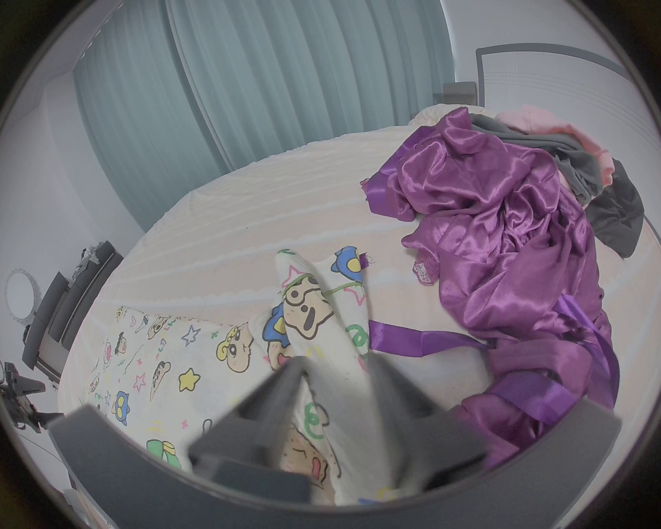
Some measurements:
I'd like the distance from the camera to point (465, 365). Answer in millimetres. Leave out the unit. 83
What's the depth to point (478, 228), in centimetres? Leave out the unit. 10.0
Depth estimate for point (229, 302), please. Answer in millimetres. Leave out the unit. 174
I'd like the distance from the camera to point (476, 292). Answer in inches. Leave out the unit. 3.5
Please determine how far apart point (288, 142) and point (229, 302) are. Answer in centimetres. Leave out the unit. 124.3
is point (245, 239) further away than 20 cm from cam Yes
